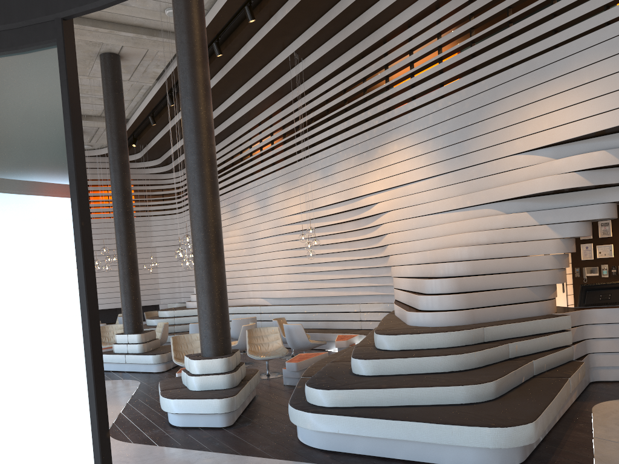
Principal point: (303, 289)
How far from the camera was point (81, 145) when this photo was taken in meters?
1.66

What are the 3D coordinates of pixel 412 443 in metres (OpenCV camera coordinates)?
(0.90, 1.26, 4.37)

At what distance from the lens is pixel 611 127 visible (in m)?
5.53

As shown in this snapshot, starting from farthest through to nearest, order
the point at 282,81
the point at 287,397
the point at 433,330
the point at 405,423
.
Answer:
the point at 282,81 > the point at 287,397 > the point at 433,330 > the point at 405,423

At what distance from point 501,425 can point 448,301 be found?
217 cm

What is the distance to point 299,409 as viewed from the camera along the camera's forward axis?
492 cm

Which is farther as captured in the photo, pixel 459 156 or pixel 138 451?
pixel 459 156

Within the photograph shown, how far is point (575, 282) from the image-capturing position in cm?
909

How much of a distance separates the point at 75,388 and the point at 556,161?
19.6 ft

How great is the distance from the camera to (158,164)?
17.8 metres

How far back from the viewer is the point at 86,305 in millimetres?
1635

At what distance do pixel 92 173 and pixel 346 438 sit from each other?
1573cm

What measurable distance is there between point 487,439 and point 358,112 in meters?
6.73

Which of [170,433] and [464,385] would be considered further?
[170,433]

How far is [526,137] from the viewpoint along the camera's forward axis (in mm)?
6389

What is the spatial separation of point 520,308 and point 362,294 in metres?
4.74

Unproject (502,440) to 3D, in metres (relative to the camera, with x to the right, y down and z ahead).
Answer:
(1.48, 1.13, 3.97)

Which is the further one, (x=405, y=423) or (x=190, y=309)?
(x=190, y=309)

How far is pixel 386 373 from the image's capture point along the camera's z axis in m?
5.21

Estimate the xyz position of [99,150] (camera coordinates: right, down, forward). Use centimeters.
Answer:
(-663, -452, 1733)

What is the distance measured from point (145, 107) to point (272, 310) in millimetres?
5909

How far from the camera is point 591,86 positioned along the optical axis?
5.67m

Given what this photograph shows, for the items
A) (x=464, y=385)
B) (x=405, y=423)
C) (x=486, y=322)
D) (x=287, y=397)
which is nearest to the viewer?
(x=405, y=423)
